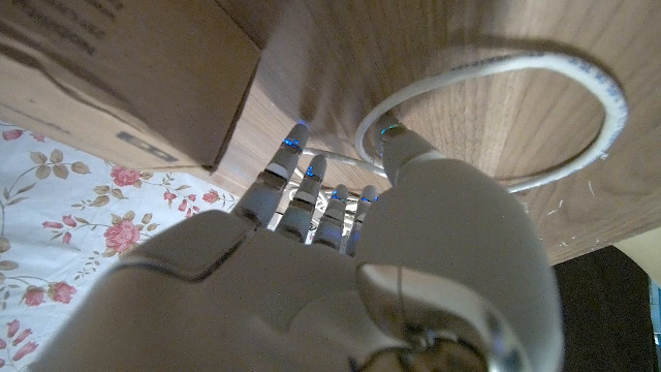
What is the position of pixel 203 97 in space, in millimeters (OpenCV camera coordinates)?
(-53, -38, 98)

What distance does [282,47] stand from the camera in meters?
0.113

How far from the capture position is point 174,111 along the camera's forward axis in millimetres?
90

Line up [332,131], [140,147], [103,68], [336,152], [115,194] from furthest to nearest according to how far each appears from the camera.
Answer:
[115,194]
[336,152]
[332,131]
[140,147]
[103,68]

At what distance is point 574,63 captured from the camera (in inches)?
3.29

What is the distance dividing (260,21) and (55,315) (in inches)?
24.19

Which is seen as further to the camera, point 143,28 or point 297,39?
point 297,39

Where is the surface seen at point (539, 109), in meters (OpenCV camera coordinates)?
(0.100, -0.036, 0.108)

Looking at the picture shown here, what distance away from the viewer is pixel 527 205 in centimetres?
19.9

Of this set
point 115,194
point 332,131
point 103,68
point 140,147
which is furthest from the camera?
point 115,194

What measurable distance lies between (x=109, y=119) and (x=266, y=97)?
0.310ft

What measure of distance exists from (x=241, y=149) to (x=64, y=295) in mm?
452

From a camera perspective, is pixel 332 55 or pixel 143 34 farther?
pixel 332 55

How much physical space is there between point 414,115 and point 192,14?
0.115 meters

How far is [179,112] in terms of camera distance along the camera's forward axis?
0.092 m

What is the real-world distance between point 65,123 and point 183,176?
523mm

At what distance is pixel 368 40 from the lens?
97mm

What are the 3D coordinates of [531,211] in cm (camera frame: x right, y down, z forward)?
(18.5, 1.6, 20.8)

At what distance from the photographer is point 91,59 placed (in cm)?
7.2

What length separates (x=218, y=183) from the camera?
58.1cm

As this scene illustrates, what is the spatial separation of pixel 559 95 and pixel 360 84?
0.087 m

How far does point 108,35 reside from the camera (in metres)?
0.075

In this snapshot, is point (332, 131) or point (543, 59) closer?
point (543, 59)
